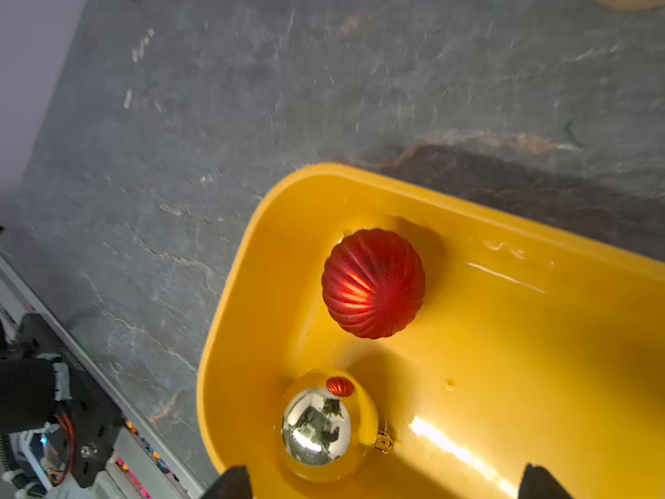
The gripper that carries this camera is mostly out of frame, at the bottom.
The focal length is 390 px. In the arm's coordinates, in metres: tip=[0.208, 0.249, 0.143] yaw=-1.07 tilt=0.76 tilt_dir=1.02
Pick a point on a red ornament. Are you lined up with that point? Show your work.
Red ornament: at (373, 278)
Going straight down, the gripper lands at: (486, 414)
Offset right in the image ≈ -0.045 m
Offset up in the image ≈ 0.067 m
Image right, in the arm's axes = (cos(yaw), sin(yaw)) = (cos(-1.07), sin(-1.07)) = (0.480, -0.877)
Image up, in the arm's axes = (-sin(yaw), cos(yaw)) = (0.877, 0.480)
Move = offset right · image right + offset up · image up = -0.045 · (0.480, -0.877) + 0.067 · (0.877, 0.480) = (0.037, 0.072) m
Goal = tip + move = (0.208, 0.249) + (0.037, 0.072) = (0.245, 0.321) m
Distance to move = √(0.037² + 0.072²) = 0.081 m
Lined up (within 0.02 m)? 0.081 ≥ 0.02, so no
